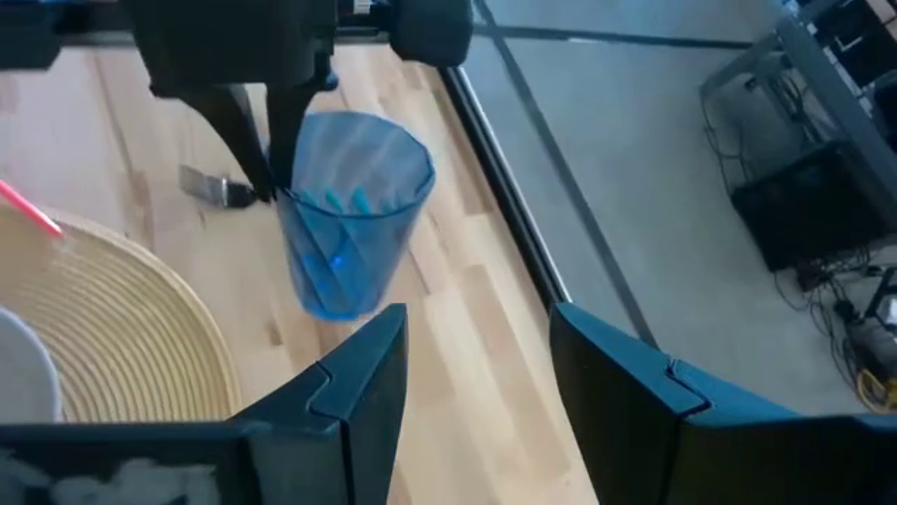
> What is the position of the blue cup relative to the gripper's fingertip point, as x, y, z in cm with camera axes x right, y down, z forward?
(-6.4, -4.5, 14.9)
